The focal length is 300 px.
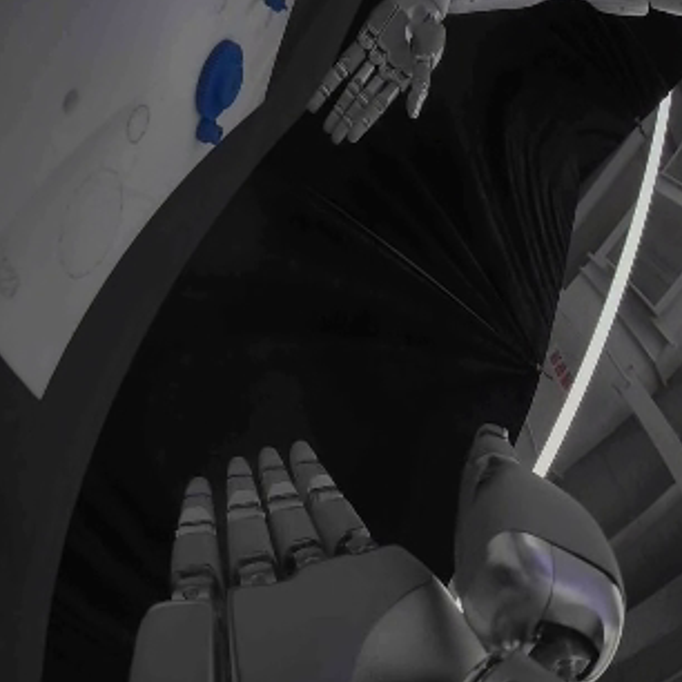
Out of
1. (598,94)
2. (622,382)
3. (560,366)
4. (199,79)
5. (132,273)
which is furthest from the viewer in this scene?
(560,366)

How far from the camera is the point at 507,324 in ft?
3.482

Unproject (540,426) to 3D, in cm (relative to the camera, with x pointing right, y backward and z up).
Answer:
(180.3, -227.8, -60.5)

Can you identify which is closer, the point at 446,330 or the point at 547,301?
the point at 446,330

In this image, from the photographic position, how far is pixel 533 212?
106.8 cm

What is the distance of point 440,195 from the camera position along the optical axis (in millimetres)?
899

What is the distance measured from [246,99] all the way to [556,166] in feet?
4.410

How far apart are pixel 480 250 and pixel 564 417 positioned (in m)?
1.172

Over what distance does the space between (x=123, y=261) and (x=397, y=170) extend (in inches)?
30.61

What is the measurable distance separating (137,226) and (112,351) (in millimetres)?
110

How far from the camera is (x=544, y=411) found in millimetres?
2314

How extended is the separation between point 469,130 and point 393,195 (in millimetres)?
332

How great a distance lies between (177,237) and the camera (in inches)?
13.28

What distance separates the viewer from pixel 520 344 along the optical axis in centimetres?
108.7

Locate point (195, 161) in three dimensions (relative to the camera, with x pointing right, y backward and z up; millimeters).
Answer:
(-160, -290, 156)

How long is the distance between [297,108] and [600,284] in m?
2.859

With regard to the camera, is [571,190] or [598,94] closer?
[598,94]

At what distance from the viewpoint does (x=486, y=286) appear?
101.2 centimetres

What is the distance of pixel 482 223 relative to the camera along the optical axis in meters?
0.967

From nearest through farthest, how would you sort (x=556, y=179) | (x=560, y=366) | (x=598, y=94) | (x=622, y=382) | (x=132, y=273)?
(x=132, y=273) → (x=598, y=94) → (x=556, y=179) → (x=622, y=382) → (x=560, y=366)

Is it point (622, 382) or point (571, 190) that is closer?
point (571, 190)

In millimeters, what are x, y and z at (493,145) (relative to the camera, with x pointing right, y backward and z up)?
(518, -896, 568)

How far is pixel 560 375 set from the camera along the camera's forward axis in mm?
2286
